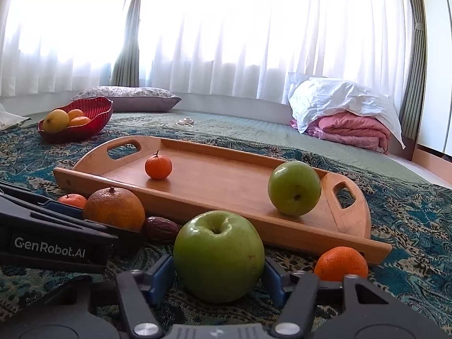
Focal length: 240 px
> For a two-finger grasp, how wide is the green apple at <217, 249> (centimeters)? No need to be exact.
Probably around 5 cm.
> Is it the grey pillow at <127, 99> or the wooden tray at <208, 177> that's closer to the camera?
Should be the wooden tray.
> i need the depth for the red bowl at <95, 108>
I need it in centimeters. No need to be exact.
Depth: 62 cm.
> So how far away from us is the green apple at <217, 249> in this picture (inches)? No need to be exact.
I'd estimate 4 in.
